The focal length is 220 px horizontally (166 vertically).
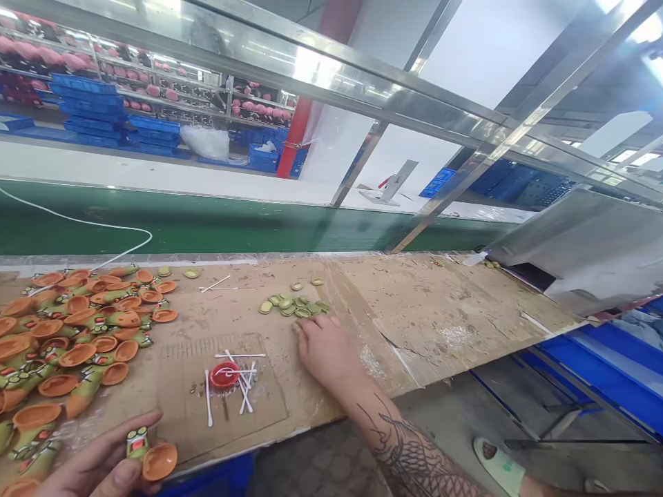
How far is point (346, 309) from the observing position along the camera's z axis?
49.6 cm

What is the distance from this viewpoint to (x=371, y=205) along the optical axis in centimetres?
125.1

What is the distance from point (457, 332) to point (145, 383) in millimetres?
624

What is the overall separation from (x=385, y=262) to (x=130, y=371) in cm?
66.9

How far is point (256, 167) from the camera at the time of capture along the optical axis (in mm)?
3113

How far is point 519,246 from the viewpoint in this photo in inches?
40.67

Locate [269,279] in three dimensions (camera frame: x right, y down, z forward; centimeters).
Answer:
(-14.6, 9.6, 48.5)

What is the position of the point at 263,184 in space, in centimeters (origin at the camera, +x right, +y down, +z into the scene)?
(-35.5, -44.0, 107.9)

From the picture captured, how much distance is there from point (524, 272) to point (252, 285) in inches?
42.89

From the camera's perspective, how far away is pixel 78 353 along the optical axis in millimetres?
226

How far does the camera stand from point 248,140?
4245 mm

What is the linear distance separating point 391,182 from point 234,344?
129.9cm

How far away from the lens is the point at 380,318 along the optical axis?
20.03 inches

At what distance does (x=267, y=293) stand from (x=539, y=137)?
1054.6 cm

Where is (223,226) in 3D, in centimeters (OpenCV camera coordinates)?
(-34.2, -9.4, 63.4)

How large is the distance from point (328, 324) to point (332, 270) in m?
0.254

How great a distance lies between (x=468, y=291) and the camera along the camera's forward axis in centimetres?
76.6

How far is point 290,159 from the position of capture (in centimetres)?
169.6
